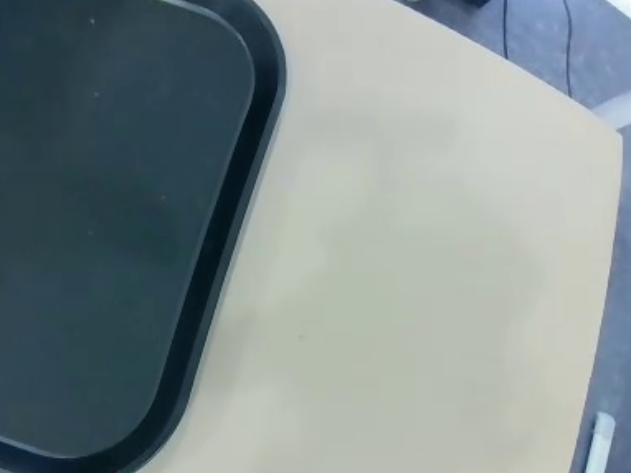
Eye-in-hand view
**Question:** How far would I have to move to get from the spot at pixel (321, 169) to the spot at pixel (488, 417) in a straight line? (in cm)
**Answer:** approx 16.5cm

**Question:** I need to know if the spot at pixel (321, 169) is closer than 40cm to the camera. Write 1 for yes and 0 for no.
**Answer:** 1

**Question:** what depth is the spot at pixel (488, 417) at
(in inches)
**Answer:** Close to 12.3in.

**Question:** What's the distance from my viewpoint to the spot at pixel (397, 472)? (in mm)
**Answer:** It's about 292mm away.

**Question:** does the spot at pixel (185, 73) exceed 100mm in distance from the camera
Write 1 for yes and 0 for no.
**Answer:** 1

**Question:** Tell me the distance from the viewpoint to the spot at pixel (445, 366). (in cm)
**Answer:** It's 31.1cm away.

